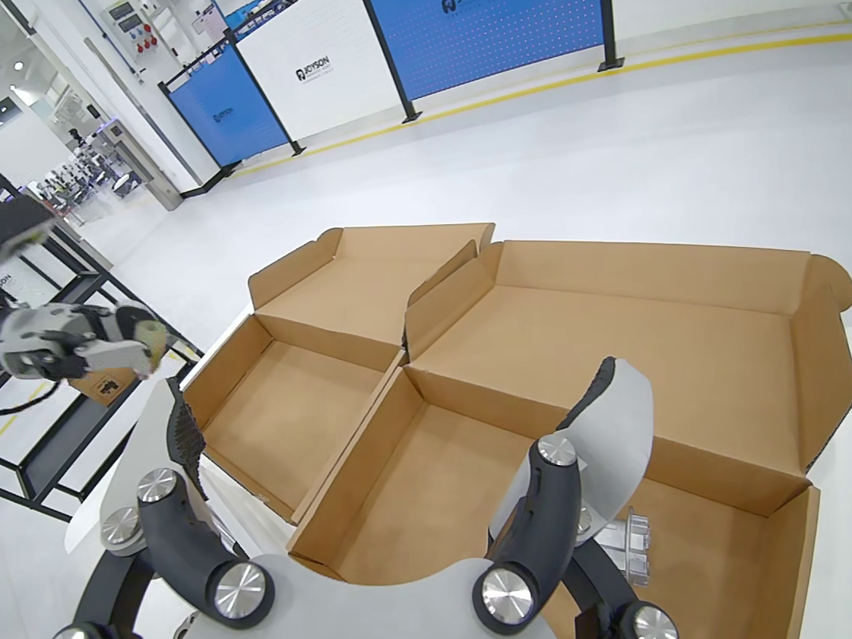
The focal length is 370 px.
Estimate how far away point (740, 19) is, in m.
1.819
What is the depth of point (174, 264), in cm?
300.2
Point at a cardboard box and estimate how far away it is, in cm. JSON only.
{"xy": [285, 393], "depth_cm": 54.5}
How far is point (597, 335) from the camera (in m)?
0.361
